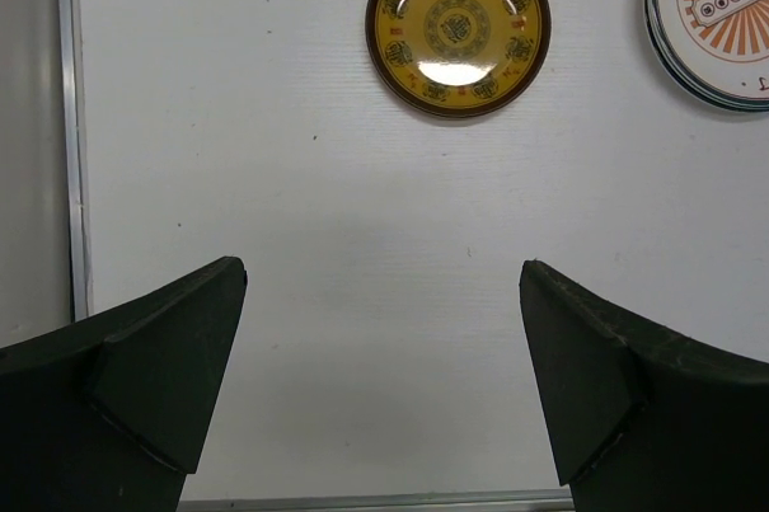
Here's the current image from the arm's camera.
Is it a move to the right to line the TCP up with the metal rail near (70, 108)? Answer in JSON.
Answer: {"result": false}
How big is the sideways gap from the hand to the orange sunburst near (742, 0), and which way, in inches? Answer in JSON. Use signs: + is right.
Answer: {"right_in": 11.3}
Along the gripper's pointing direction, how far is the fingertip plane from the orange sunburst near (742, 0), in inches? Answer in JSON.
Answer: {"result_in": 12.3}
